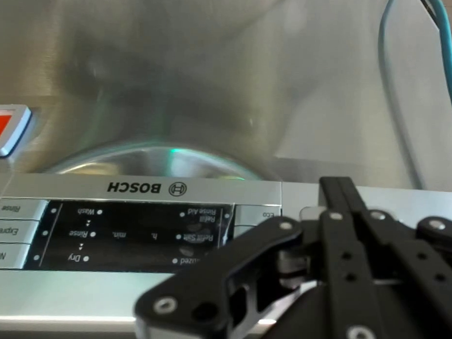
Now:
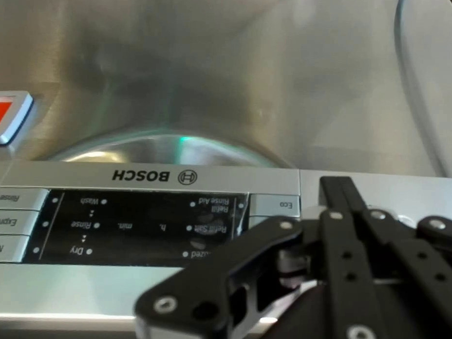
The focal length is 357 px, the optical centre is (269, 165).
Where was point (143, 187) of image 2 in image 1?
[136, 198]
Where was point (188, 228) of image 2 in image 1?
[177, 236]
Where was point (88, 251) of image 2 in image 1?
[85, 258]
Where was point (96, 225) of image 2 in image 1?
[92, 234]
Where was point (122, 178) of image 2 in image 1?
[117, 190]
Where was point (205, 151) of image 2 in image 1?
[194, 163]
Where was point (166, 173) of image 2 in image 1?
[158, 185]
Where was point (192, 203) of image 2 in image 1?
[181, 214]
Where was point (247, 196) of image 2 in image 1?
[233, 206]
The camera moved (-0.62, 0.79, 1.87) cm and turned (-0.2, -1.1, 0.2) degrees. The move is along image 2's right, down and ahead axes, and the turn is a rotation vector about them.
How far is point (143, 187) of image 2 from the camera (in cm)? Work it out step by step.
Same point in image 1: (136, 198)
Lens distortion: small
Without the rotation = (136, 198) rotated by (0.2, 1.1, -0.2) degrees = (144, 197)
Disparity in y = 197 - 187 = 10 px
Pixels from centre = 197 - 165 = 32 px
Depth = (focal length × move down - pixels from centre × move ahead) / disparity = (357 × 0.79 - 32 × 1.87) / 10 = (282.03 - 59.84) / 10 = 222.19 / 10 = 22.2 cm
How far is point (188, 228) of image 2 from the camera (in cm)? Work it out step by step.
Same point in image 1: (177, 236)
Lens distortion: small
Without the rotation = (177, 236) rotated by (0.2, 1.1, -0.2) degrees = (185, 235)
Disparity in y = 235 - 228 = 7 px, too small to triangulate
Estimated depth ≈ 20.3 cm
